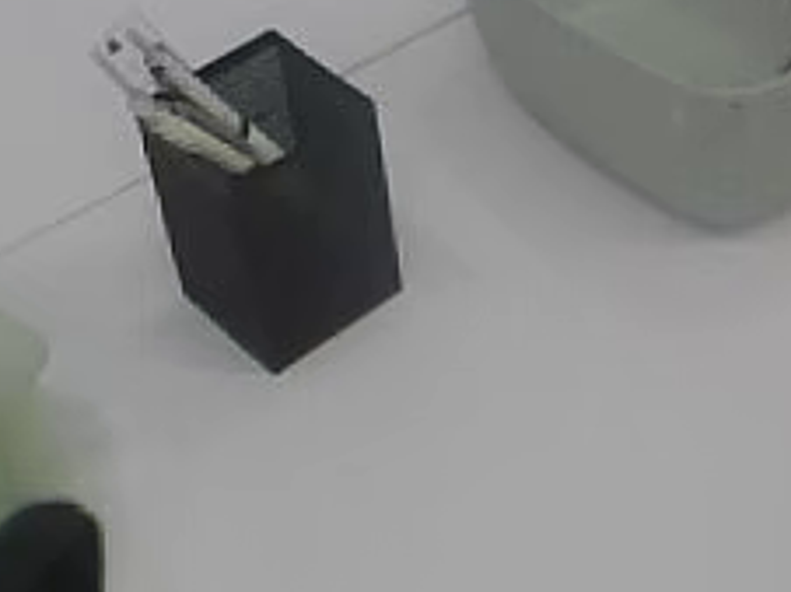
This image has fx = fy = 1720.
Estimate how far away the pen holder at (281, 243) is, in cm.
72.7
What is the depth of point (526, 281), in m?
0.756
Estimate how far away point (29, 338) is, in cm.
68.5
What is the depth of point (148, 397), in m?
0.728
